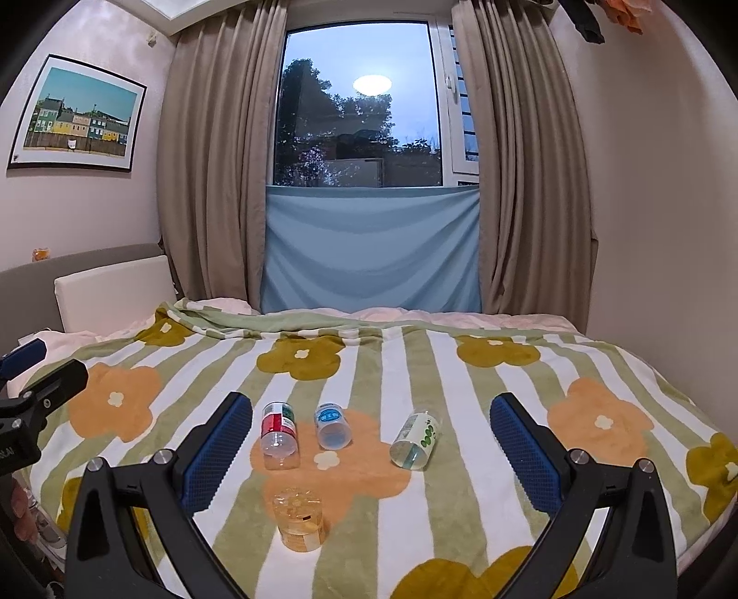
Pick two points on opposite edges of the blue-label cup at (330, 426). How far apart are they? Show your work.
Physical size ≈ 5.6 cm
Opposite edges: (316, 430), (348, 422)
Size in pixels = √((348 − 316)² + (430 − 422)²) = 33 px
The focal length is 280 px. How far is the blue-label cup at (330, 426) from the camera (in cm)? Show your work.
Distance = focal length × physical size ÷ size in pixels = 280 × 5.6 ÷ 33 = 47.5 cm
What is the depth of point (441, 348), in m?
0.767
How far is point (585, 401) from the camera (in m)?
0.483
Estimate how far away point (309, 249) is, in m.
1.317
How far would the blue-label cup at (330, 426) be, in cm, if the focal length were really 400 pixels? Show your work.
Distance = focal length × physical size ÷ size in pixels = 400 × 5.6 ÷ 33 = 67.9 cm
